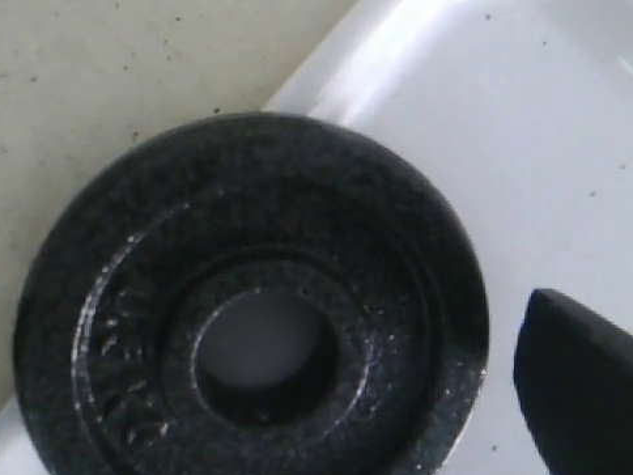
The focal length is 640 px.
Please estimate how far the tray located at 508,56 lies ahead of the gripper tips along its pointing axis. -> About 1.5 inches.
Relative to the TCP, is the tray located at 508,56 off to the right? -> Yep.
